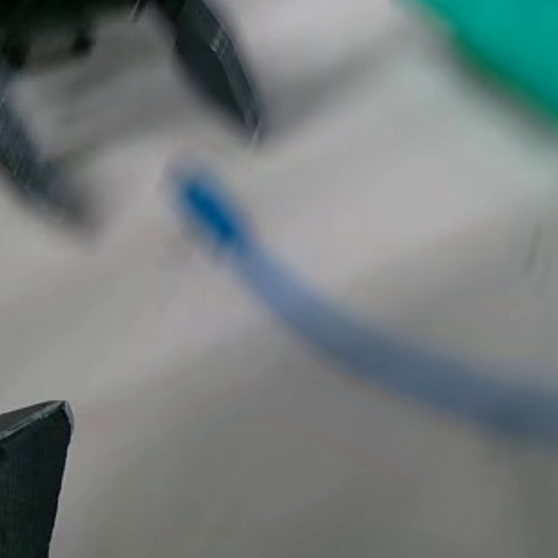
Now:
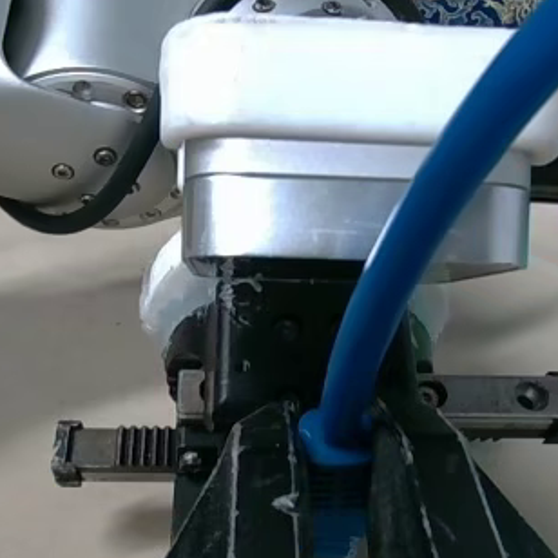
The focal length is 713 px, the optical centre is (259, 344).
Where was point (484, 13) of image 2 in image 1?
out of view
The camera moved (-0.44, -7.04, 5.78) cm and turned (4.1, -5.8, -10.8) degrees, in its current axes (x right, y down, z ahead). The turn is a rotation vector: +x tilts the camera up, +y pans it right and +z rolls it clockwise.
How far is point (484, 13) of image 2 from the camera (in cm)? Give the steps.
Match in image 1: out of view, so can't triangulate
Depth by eye ≈ 40.0 cm
